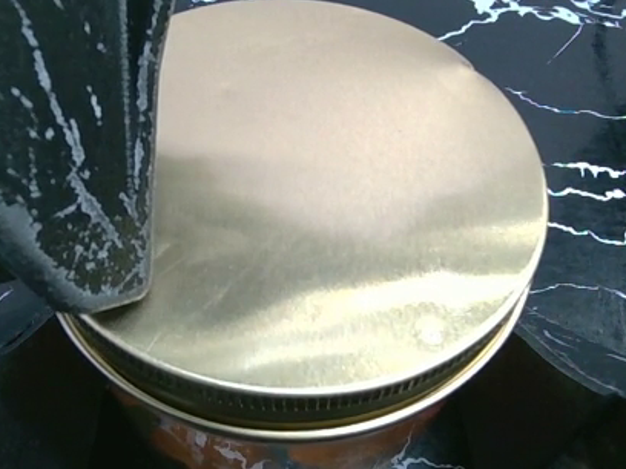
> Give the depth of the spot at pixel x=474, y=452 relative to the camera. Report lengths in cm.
~13.0 cm
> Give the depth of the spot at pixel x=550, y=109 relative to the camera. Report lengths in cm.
~20.4 cm
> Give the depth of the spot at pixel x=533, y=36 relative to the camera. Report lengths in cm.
~22.8 cm
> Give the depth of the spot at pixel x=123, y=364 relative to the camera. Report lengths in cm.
~7.9 cm
